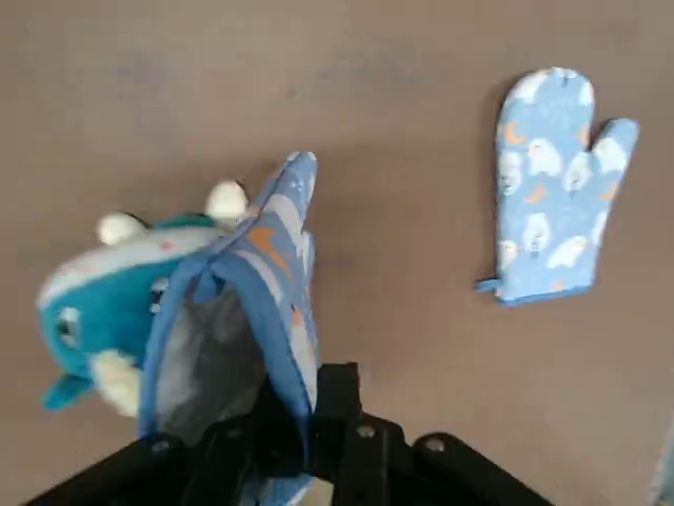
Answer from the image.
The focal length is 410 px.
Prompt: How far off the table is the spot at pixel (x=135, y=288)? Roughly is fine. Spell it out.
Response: seventeen centimetres

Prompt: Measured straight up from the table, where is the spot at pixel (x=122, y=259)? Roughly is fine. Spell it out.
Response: fifteen centimetres

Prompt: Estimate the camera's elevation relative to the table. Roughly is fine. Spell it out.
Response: forty-one centimetres

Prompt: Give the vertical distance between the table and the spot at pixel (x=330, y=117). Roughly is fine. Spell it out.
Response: zero centimetres

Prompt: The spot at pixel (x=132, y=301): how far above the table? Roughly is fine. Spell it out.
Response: seventeen centimetres

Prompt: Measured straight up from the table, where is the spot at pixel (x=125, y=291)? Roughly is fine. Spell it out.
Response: seventeen centimetres

